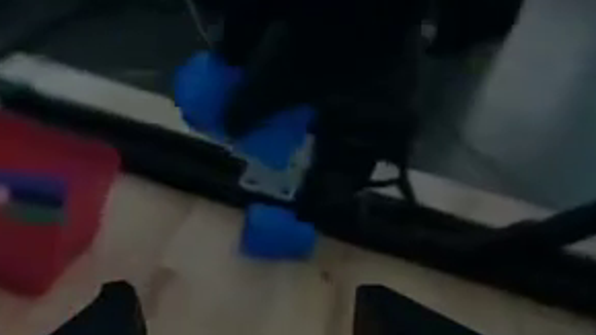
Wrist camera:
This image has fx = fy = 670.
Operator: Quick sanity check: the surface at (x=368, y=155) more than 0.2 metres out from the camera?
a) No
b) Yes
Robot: b) Yes
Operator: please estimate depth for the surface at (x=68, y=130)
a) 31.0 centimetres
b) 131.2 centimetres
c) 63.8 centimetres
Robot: c) 63.8 centimetres
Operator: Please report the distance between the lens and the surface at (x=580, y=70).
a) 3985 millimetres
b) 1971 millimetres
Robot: a) 3985 millimetres
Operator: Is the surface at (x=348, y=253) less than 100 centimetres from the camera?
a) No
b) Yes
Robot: b) Yes
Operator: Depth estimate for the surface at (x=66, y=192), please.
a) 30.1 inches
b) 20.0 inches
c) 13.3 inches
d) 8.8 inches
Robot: b) 20.0 inches
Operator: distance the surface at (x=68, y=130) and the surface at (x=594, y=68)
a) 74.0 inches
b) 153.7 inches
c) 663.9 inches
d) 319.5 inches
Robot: b) 153.7 inches
